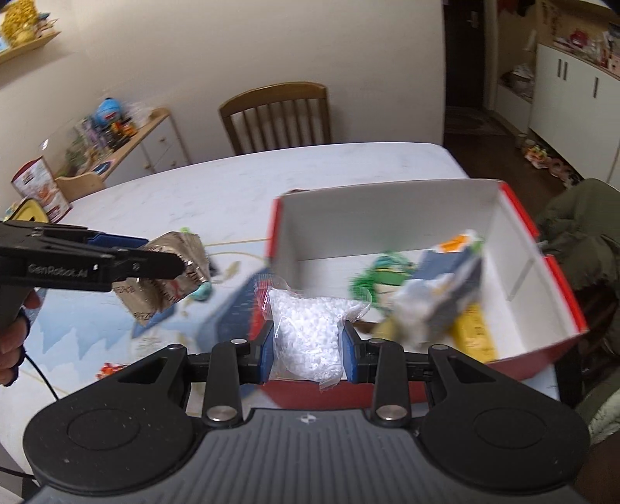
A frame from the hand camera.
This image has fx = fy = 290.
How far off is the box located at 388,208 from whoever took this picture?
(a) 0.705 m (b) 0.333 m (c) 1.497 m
b
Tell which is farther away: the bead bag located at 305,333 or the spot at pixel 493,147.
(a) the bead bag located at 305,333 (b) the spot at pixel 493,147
b
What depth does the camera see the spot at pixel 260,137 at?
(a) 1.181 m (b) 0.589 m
a
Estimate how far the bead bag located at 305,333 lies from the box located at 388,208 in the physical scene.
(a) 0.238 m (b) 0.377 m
a
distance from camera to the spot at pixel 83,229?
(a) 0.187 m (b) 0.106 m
a
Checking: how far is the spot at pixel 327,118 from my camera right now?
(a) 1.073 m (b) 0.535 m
a
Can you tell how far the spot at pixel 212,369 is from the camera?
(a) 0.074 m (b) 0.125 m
a
